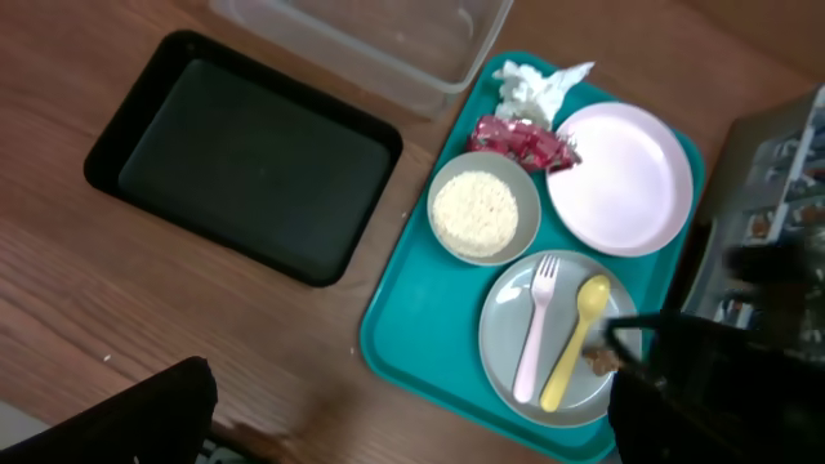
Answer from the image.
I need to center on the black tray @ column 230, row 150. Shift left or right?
left
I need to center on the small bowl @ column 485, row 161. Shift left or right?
right
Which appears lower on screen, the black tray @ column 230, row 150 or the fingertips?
the fingertips
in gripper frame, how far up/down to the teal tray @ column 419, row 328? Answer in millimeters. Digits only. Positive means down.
216
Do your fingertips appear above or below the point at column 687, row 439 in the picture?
above
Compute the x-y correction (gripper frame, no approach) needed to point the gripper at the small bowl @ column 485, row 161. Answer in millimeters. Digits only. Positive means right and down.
(77, 58)
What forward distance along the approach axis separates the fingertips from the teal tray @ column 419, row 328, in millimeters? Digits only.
288
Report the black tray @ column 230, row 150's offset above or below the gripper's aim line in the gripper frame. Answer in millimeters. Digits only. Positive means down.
46
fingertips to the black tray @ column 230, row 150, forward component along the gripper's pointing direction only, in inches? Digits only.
14.8
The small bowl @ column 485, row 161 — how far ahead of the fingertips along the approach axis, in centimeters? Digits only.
37.1
